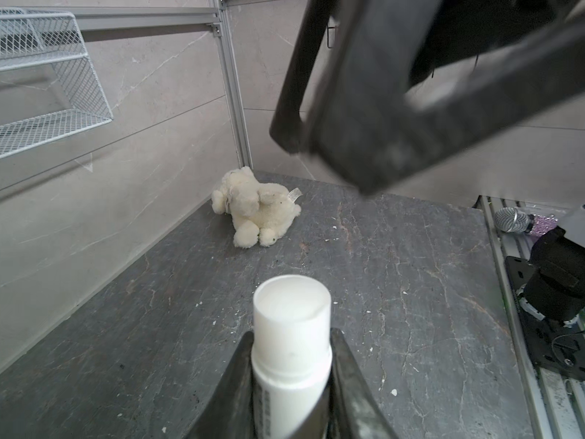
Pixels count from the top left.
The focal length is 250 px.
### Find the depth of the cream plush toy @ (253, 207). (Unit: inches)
19.9 in

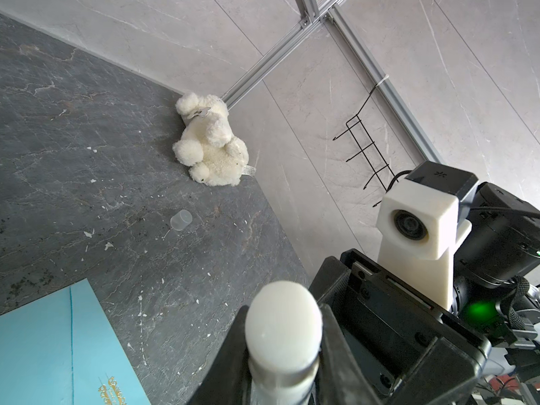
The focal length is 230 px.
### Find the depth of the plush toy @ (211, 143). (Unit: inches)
18.1 in

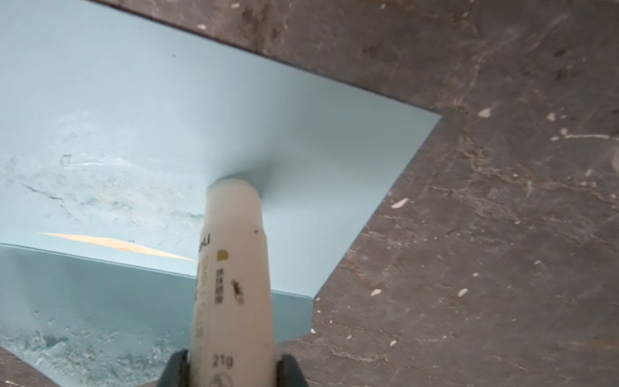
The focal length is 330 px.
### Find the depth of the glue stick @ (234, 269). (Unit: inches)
3.9 in

